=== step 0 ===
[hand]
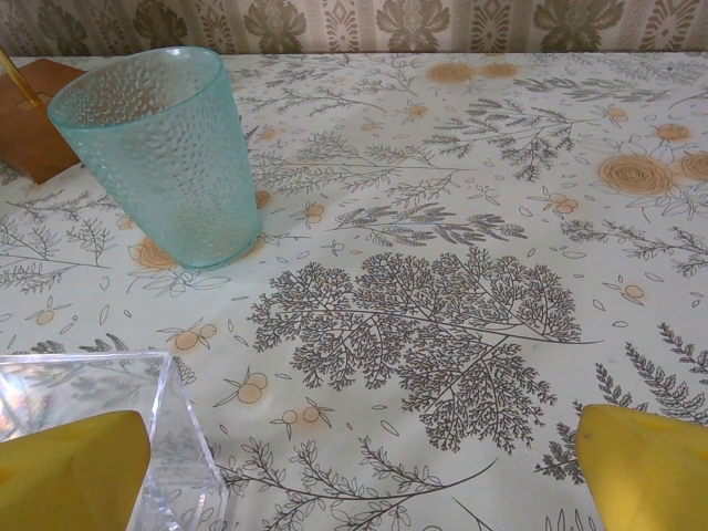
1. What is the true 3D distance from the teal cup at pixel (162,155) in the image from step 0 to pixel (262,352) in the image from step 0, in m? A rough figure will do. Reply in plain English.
I'd say 0.10 m.
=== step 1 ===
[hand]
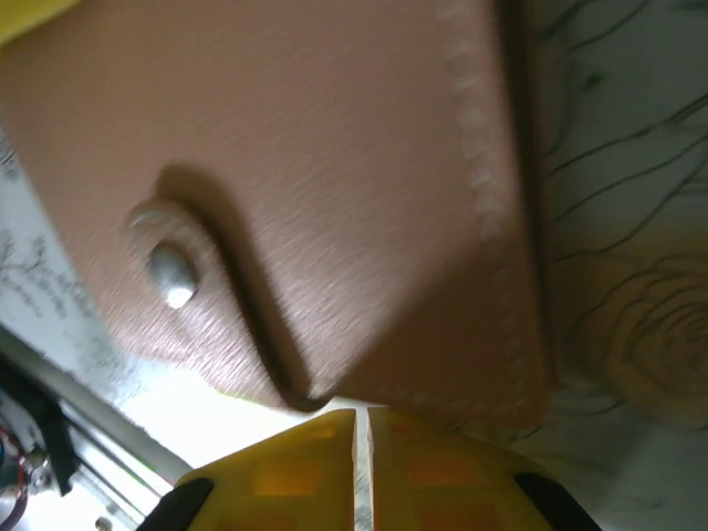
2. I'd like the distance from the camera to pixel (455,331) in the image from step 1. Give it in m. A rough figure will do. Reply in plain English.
Maybe 0.07 m.
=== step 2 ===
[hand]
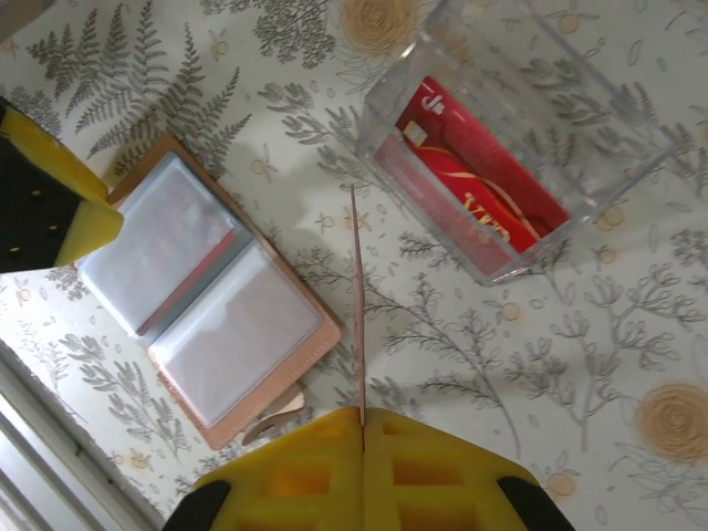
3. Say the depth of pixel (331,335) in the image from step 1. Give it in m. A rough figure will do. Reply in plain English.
Pixel (331,335) in the image from step 1 sits about 0.08 m away.
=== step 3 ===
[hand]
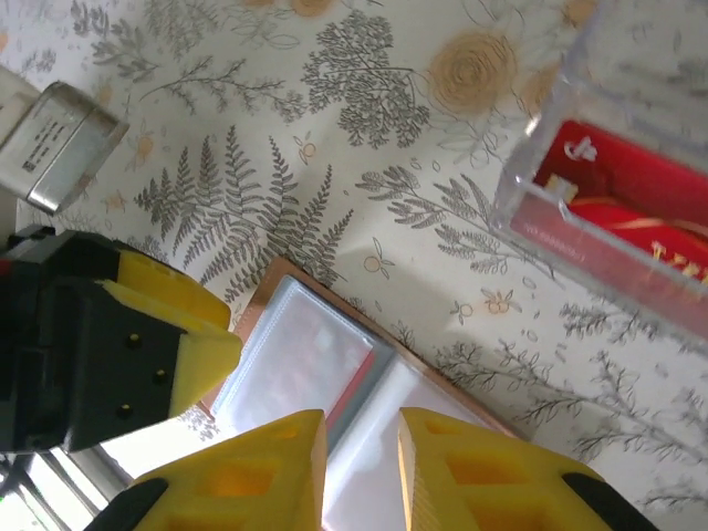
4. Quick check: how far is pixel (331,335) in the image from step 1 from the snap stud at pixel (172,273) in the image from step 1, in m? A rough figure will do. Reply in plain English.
They're about 0.03 m apart.
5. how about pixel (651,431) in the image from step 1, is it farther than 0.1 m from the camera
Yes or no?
No.
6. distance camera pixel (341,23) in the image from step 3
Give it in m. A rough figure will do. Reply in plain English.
Estimated at 0.23 m.
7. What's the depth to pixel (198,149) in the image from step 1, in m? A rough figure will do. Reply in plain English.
Looks like 0.07 m.
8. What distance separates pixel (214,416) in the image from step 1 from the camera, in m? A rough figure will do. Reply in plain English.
The camera is 0.13 m from pixel (214,416) in the image from step 1.
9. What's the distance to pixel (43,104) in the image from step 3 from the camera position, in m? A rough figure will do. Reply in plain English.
About 0.14 m.
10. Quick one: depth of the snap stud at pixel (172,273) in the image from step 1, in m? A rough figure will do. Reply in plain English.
0.08 m.
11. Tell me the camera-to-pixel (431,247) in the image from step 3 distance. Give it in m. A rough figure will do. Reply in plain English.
Around 0.21 m.
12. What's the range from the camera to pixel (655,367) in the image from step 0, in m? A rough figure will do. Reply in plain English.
Close to 0.18 m.
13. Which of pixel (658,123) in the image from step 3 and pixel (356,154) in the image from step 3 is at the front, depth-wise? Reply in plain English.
Pixel (658,123) in the image from step 3 is the nearer one.
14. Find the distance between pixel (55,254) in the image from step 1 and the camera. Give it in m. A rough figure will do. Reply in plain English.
That's 0.15 m.
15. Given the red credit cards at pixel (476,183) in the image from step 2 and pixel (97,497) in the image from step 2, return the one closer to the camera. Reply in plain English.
Looks like the red credit cards at pixel (476,183) in the image from step 2.
